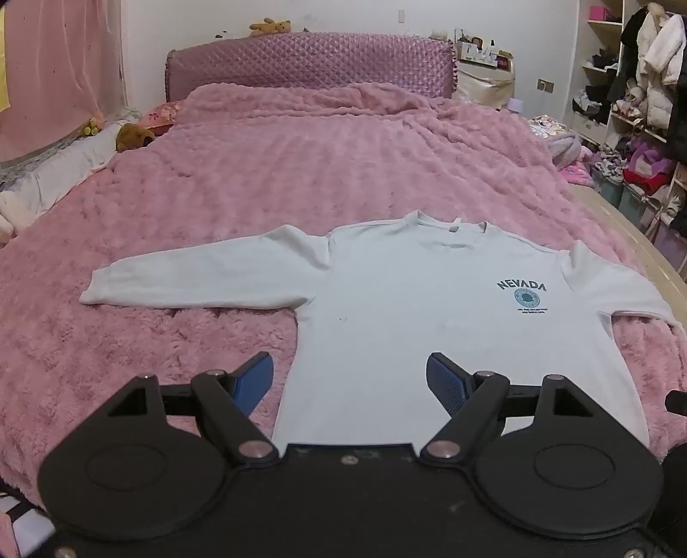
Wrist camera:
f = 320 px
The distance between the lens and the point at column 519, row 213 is 69.6 cm.
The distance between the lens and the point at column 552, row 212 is 69.9 cm.
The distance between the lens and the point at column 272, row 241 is 56.1 cm.
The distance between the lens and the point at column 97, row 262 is 50.7 cm.
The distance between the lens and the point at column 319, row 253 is 54.0 cm.
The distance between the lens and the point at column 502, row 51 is 169.0 cm.
